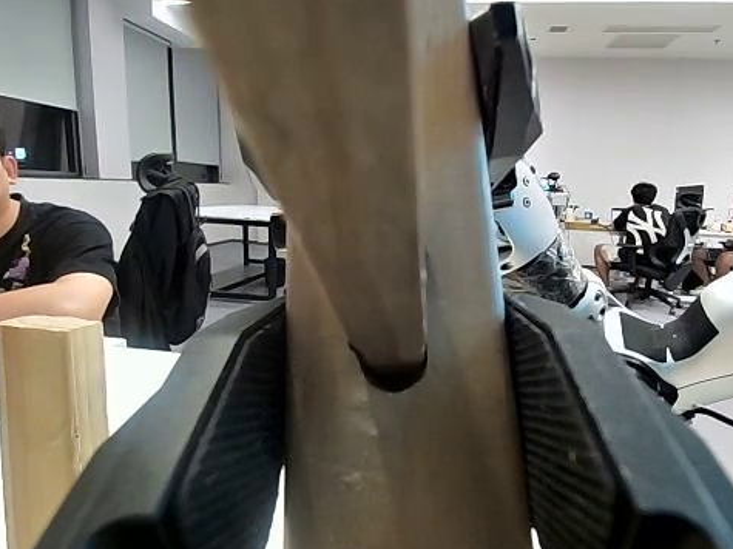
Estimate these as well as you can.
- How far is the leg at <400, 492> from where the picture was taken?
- 7.4 cm
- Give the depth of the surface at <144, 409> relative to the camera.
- 6.4 cm
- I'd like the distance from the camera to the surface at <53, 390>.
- 19.0 cm
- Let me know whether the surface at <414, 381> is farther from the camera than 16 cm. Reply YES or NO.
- NO
